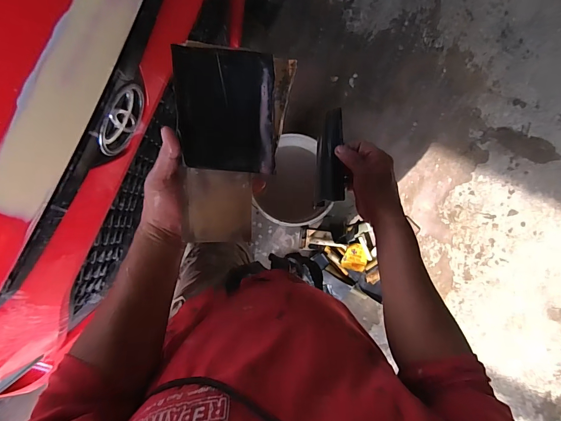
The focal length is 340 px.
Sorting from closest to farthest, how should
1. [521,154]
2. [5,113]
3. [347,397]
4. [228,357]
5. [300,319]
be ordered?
1. [347,397]
2. [228,357]
3. [300,319]
4. [5,113]
5. [521,154]

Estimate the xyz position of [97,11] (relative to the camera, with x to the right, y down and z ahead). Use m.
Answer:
(-0.269, -0.296, 0.523)

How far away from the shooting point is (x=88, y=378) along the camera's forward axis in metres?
0.360

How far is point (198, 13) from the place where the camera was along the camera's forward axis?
2.432 ft

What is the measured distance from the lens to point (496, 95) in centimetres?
142.2

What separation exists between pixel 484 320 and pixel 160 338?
1.470m

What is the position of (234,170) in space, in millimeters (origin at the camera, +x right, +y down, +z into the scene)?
(-54, -48, 413)

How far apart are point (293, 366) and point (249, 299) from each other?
0.112 metres

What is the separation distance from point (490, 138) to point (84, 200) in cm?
152.5

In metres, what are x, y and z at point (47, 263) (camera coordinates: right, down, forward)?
(-0.402, 0.092, 0.615)

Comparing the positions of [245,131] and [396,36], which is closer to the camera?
[245,131]

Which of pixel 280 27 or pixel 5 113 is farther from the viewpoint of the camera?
pixel 280 27

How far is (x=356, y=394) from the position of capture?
296mm

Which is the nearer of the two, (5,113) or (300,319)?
(300,319)

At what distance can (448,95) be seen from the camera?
1431 mm

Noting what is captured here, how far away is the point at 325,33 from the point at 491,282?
129.0cm

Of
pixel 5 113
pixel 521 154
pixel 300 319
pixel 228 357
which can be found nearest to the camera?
pixel 228 357

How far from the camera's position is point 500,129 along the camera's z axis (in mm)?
1429

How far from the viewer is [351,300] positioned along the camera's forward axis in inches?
54.15

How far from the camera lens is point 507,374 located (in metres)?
1.423

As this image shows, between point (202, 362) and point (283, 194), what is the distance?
2.857 ft

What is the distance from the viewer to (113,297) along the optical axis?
1.317ft

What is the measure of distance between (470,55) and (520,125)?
37.9 centimetres
